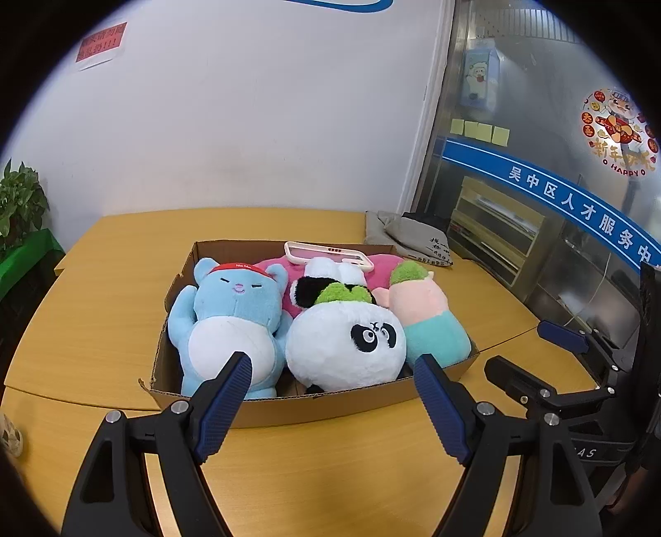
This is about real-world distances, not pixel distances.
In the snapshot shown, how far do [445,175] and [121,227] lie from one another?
1.335m

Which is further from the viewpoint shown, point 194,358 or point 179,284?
point 179,284

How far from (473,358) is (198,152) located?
38.80 inches

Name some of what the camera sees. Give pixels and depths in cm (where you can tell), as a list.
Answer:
- shallow cardboard box (313, 406): 26.3 cm
- pink phone case (326, 254)
- panda plush (347, 347): 26.9 cm
- pink plush (383, 264): 44.9 cm
- grey folded bag (413, 244): 79.1 cm
- pink-and-teal plush (425, 313): 34.7 cm

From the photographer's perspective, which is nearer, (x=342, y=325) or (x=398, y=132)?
(x=342, y=325)

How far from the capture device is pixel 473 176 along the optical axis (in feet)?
2.826

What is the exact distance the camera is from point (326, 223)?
895 mm

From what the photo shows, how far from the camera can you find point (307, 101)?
0.748 m

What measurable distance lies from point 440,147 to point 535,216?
56.2cm

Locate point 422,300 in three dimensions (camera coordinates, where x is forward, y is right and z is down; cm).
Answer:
(35.2, 13.2, 2.3)

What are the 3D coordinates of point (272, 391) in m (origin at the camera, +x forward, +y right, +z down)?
(0.282, -0.071, 0.128)

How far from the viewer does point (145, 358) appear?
0.304m

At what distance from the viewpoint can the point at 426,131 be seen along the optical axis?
0.937 metres

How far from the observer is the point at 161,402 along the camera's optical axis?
199 mm

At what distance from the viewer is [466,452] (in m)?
0.061

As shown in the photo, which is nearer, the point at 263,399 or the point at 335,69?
the point at 263,399

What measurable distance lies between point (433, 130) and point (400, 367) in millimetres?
1098

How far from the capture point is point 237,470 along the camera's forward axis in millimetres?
220
